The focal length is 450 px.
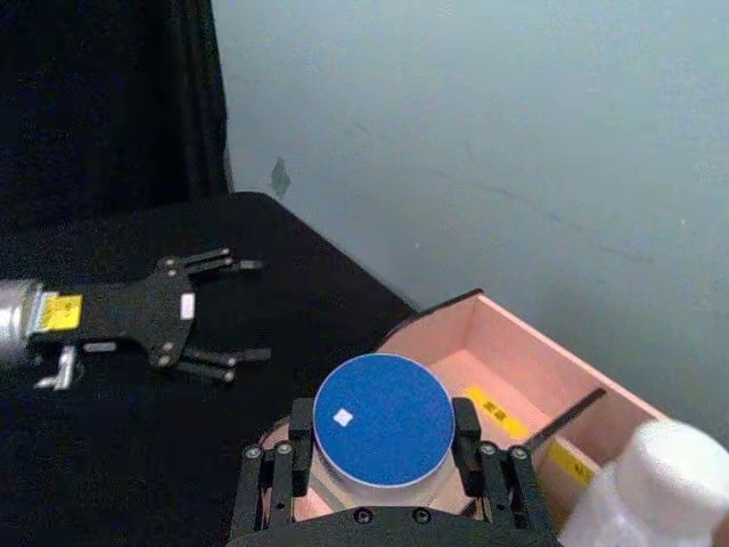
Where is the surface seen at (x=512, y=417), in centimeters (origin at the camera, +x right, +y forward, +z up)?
(10.5, 31.1, -10.0)

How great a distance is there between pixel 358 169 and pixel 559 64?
0.943 ft

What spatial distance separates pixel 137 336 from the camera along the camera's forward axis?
290mm

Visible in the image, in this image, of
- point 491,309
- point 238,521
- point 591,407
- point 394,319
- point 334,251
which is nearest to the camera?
point 238,521

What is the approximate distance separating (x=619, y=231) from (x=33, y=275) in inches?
25.62

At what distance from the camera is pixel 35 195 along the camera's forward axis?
0.73 meters

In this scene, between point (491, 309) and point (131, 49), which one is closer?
point (491, 309)

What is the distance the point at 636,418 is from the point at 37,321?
37.0cm

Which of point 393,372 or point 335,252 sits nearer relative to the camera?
point 393,372

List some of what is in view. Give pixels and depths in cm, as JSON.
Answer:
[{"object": "flat blue lid", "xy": [384, 418], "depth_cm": 15.1}]

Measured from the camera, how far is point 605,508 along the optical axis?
18.0cm

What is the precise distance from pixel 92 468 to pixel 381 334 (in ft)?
0.97

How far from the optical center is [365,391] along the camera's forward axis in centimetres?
15.6

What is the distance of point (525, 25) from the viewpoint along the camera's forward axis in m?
0.34

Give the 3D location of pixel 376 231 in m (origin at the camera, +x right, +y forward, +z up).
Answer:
(0.019, 0.583, 0.054)

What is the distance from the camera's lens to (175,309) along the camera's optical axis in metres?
0.31

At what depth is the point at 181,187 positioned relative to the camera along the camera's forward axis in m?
0.89

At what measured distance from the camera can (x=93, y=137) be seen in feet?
2.44
